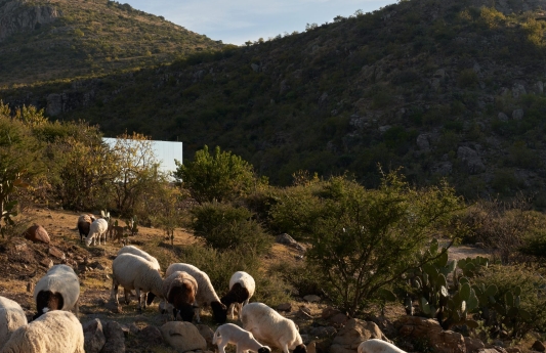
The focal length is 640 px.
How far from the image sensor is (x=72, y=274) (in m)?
9.62

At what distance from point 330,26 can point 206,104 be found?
16031 millimetres

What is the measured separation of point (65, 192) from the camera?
72.0 feet

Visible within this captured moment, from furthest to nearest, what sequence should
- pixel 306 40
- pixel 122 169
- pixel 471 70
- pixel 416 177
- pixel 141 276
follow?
pixel 306 40 → pixel 471 70 → pixel 416 177 → pixel 122 169 → pixel 141 276

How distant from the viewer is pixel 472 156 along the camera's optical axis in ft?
124

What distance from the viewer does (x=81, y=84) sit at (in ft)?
172

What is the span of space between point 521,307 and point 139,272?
325 inches

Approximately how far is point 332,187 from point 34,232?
35.9ft

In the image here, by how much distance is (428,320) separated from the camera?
12.1 meters

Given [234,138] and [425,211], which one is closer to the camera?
[425,211]

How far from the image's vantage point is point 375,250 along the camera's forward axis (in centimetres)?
1281

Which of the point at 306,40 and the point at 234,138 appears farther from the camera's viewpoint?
the point at 306,40

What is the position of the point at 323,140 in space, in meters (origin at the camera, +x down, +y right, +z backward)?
(-2.41, 3.40, -43.58)

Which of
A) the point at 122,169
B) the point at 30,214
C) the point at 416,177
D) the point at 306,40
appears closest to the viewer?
the point at 30,214

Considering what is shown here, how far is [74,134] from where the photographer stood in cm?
2505

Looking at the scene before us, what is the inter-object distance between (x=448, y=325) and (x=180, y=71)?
45903 millimetres

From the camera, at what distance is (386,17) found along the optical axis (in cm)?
5633

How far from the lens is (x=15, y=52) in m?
63.8

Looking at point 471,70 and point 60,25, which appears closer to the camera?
point 471,70

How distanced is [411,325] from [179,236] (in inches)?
404

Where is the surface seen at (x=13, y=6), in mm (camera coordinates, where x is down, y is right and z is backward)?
(-18514, -28267, -71227)

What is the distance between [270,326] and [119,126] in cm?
4076

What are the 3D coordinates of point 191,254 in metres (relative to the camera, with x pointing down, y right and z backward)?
(1.77, -1.86, -14.58)
